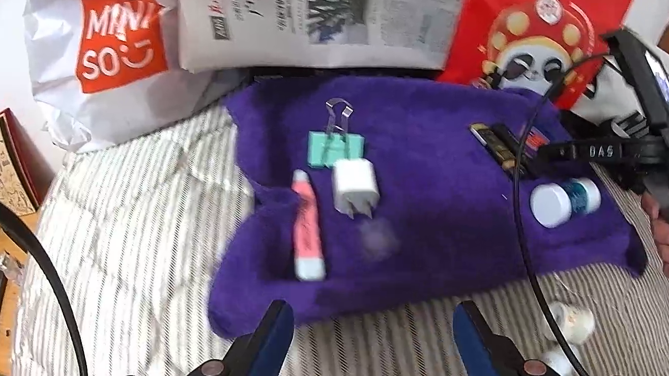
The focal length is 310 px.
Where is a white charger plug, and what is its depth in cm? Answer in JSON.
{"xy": [354, 187], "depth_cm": 20.6}
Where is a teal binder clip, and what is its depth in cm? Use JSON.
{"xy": [336, 148], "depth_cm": 23.9}
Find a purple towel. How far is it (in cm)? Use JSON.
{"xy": [430, 138], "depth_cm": 28.9}
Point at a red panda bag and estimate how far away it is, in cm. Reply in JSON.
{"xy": [547, 5], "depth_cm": 23.8}
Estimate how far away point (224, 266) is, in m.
0.16
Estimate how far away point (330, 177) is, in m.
0.24
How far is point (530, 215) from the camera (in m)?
0.26
